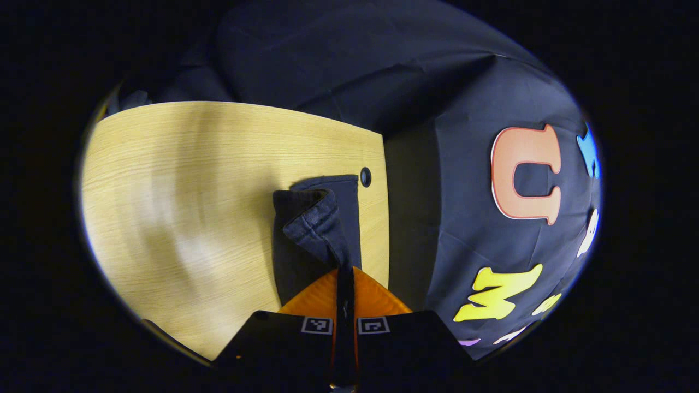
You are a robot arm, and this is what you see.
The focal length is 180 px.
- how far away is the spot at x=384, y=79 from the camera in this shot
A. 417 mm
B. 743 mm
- A
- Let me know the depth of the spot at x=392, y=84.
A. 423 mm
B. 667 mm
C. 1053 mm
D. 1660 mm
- A
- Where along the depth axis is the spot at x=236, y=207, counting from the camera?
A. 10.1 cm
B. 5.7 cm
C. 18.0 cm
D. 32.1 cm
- C
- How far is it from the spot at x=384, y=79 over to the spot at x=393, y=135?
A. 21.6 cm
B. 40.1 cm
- A
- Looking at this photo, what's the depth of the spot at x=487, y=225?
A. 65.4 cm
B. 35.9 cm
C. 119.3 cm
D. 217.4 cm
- B
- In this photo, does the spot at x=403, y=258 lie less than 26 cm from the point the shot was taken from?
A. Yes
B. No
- B
